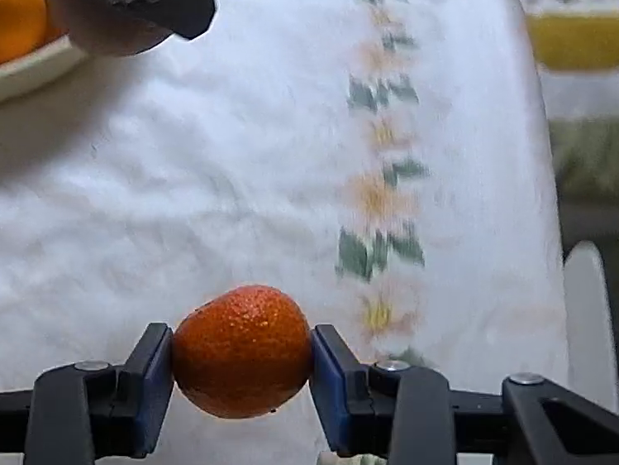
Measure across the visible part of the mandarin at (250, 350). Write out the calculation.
Actual span ≈ 3.1 cm
Edges: (181, 390), (306, 320)
Apparent span = √((306 - 181)² + (390 - 320)²) = 143 px
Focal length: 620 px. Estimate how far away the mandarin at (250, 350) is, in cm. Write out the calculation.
Distance = focal length · actual span / apparent span = 620 · 3.1 / 143 = 13.4 cm
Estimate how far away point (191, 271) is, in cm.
24.3
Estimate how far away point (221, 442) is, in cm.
19.9
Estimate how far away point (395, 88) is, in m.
0.31
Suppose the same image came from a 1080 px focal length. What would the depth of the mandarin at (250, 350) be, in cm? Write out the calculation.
Distance = focal length · actual span / apparent span = 1080 · 3.1 / 143 = 23.4 cm
